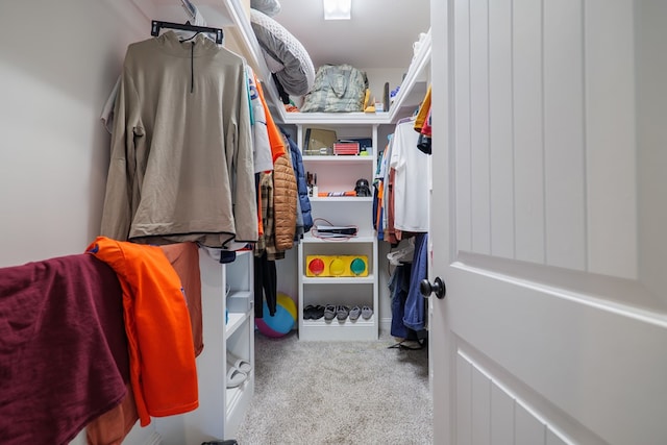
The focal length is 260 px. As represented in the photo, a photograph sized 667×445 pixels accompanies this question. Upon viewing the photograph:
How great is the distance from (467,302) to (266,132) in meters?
0.94

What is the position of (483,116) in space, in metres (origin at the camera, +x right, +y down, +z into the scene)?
(0.34, -0.24, 0.60)

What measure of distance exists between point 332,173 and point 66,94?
6.36ft

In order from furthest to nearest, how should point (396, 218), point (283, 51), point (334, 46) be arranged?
point (334, 46)
point (396, 218)
point (283, 51)

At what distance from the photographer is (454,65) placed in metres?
0.72

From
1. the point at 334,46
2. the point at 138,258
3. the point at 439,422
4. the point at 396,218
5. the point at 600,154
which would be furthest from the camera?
the point at 334,46

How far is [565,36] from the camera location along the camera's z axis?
0.41 m

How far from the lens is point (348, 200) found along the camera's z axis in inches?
89.7

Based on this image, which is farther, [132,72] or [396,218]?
[396,218]

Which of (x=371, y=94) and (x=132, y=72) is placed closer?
(x=132, y=72)

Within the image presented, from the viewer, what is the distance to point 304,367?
1.80 m

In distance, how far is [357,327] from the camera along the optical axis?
2229 mm

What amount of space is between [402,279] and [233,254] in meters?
1.27

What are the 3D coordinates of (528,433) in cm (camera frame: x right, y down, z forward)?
(36, 39, 49)

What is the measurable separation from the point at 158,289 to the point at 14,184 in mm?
447

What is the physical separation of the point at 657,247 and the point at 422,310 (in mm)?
1421

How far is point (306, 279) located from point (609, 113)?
2081 mm

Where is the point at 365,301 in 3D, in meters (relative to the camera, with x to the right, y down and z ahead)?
(0.30, 0.75, 2.50)

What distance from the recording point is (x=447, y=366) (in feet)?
2.49

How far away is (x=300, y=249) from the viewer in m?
2.20

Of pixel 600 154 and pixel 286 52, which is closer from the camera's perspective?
pixel 600 154

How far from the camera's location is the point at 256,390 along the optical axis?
61.2 inches

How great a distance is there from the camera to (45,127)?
28.8 inches
